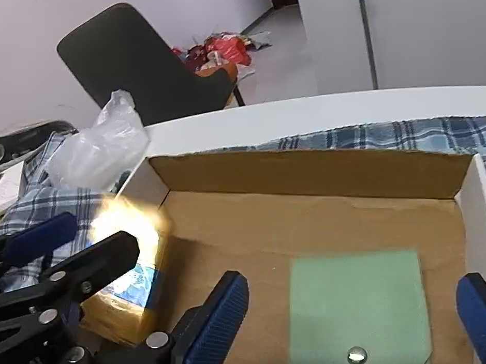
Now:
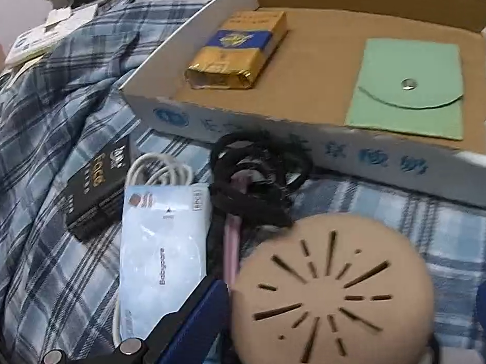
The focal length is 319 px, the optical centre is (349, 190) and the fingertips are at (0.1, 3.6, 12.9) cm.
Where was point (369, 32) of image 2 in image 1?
[300, 240]
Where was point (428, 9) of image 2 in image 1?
[380, 178]
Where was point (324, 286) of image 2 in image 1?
out of view
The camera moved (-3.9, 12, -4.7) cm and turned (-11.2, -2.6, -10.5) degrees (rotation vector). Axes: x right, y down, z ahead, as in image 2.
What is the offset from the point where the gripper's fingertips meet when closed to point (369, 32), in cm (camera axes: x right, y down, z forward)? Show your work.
Match in image 1: (300, 240)
Lens distortion: too large to triangulate
Depth by eye ≈ 24.4 cm
Right of the camera ≈ 1.7 cm
Down from the camera ≈ -13.3 cm
Offset = (right, down, depth) − fingertips = (1.7, -13.3, 24.4) − (0.1, 3.6, 12.9) = (1.6, -16.9, 11.5) cm
Is that point where the fingertips would close? no
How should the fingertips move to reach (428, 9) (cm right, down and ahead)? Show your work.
Match in image 1: (380, 178)
Lens distortion: too large to triangulate
Depth by eye ≈ 24.0 cm
Right of the camera ≈ 6.9 cm
Down from the camera ≈ -15.9 cm
Offset = (right, down, depth) − fingertips = (6.9, -15.9, 24.0) − (0.1, 3.6, 12.9) = (6.8, -19.5, 11.1) cm
Is that point where the fingertips would close? no
